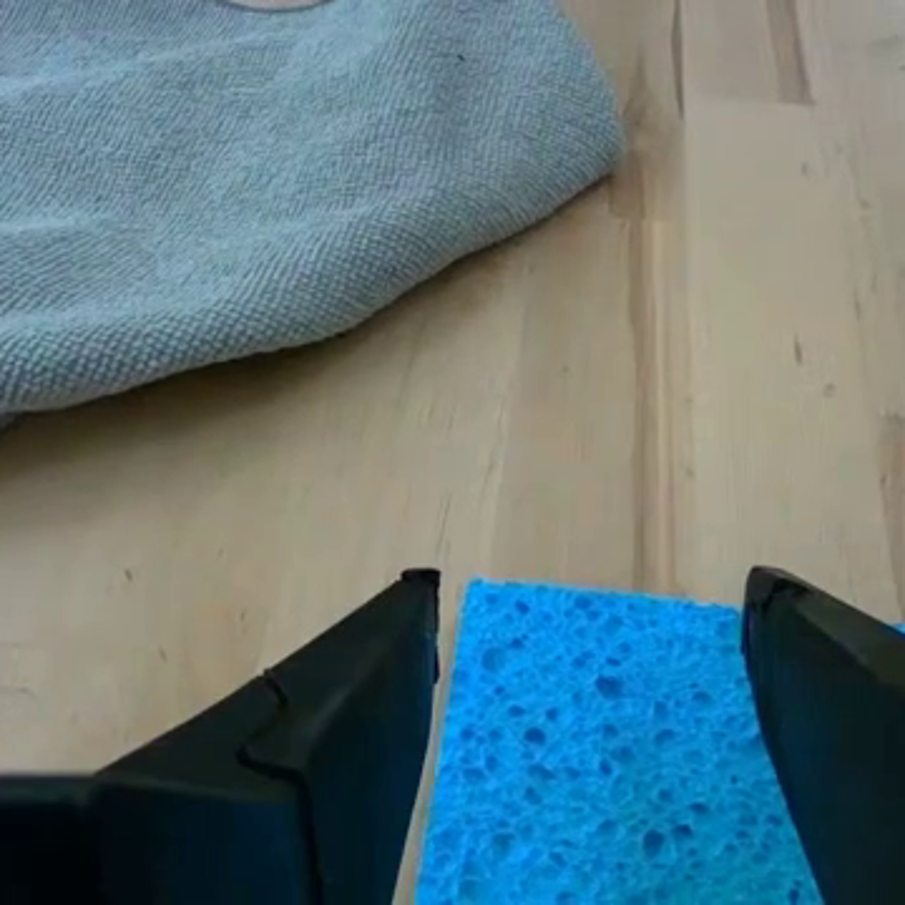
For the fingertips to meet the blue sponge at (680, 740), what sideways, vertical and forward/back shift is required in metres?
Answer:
right by 0.017 m, then down by 0.039 m, then forward by 0.020 m
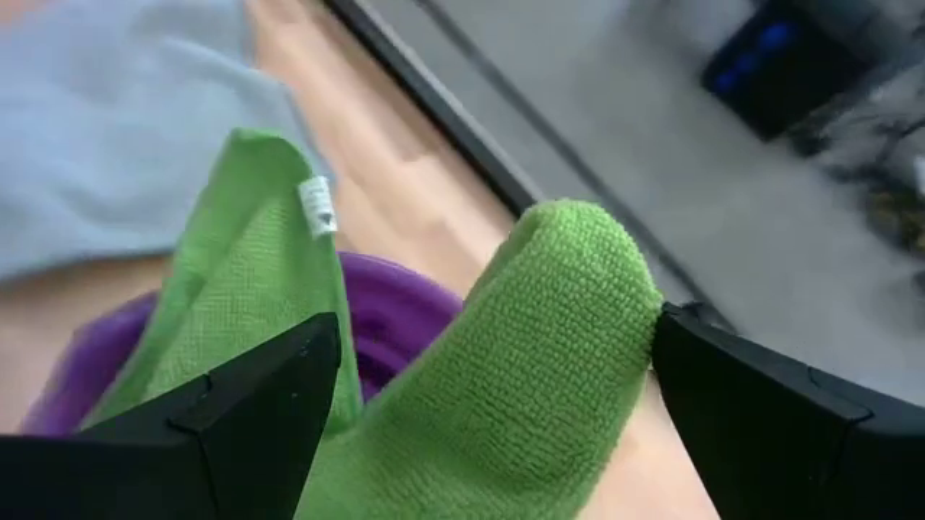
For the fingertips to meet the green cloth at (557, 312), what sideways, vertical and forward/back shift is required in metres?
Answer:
right by 0.010 m, then up by 0.010 m, then back by 0.006 m
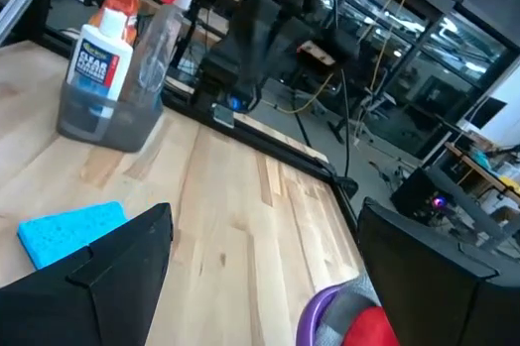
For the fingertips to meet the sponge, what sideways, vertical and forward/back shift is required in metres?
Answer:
left by 0.175 m, then down by 0.118 m, then forward by 0.179 m
